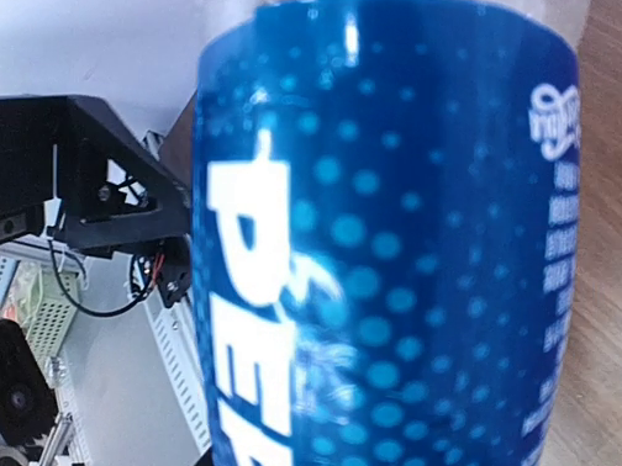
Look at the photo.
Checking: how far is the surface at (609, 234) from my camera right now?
20.7 cm

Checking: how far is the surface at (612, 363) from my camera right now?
19.1 cm

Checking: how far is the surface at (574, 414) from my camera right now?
19.8 cm

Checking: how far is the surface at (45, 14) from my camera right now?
43.4 cm

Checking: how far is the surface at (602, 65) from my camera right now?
22.2 cm

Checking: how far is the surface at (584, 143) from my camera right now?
22.6 cm

